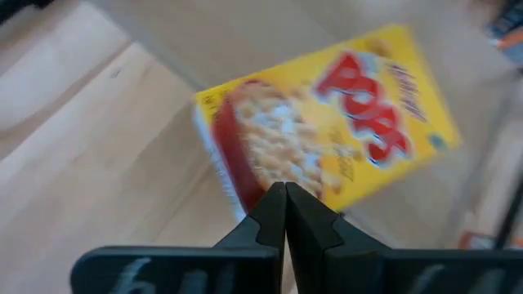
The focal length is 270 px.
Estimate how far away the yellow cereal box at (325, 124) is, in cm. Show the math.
Physical size ≈ 7.3 cm
Edges: (301, 56), (354, 202)
Size in the image = sqrt((354 - 301)^2 + (202 - 56)^2) = 155 px
Depth = focal length * physical size / size in the image = 270 * 7.3 / 155 = 12.7 cm
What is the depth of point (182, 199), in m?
0.28
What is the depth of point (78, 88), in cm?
26.9
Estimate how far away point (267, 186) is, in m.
0.11
